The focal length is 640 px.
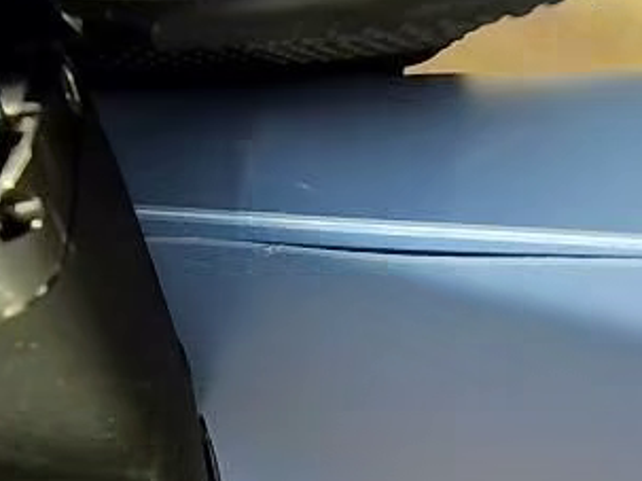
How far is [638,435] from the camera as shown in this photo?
130mm

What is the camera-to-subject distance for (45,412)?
5.8 cm

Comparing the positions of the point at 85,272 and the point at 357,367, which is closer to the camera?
the point at 85,272

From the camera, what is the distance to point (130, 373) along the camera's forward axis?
0.06 metres

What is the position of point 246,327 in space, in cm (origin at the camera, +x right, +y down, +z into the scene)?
(-1.1, 1.3, 9.6)

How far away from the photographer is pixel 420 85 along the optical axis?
0.10 m

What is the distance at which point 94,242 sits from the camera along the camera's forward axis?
58 millimetres

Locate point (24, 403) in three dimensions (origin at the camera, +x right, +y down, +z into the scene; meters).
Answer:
(-0.028, 0.016, 0.056)

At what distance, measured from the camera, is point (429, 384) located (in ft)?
0.37

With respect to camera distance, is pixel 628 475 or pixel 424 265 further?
pixel 628 475

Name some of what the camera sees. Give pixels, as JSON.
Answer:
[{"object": "folder", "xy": [524, 371]}]

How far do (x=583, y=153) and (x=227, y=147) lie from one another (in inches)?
2.06

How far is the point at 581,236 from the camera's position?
0.315ft

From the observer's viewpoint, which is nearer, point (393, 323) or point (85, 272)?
point (85, 272)

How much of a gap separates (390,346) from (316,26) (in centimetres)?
5.6

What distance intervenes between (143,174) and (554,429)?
0.288ft

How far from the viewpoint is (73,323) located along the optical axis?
0.185 feet

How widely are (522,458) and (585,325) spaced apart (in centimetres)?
3.8
